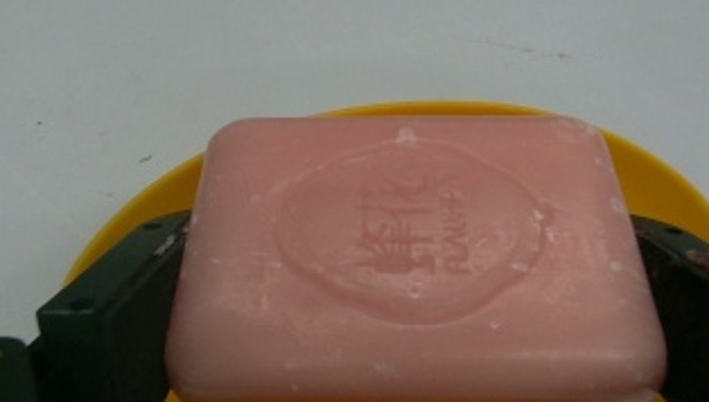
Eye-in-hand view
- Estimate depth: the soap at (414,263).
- It's roughly 2.9 inches from the lens.
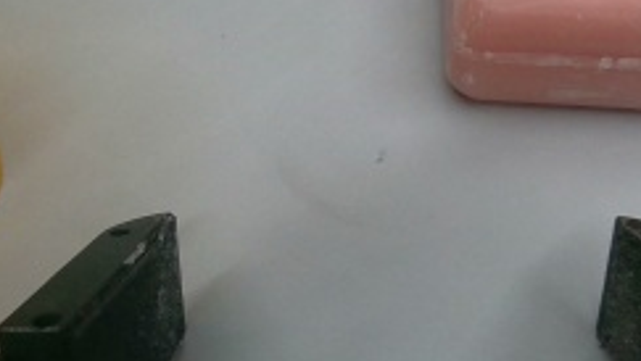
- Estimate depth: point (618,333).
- It's roughly 3.4 inches from the lens.
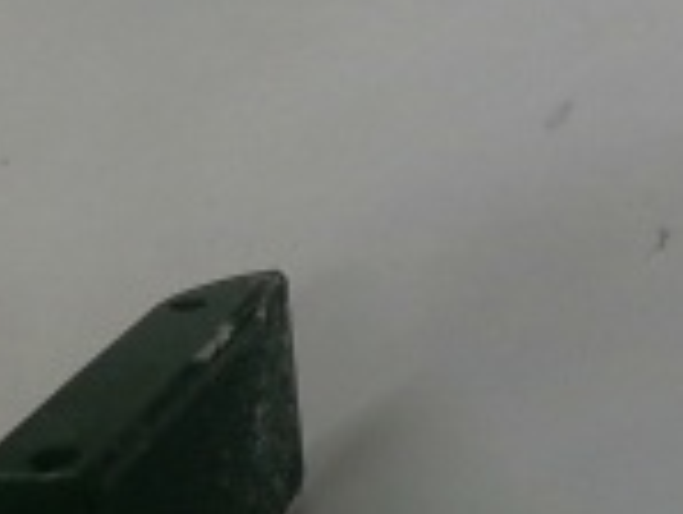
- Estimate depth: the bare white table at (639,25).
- It's roughly 5.2 inches from the lens.
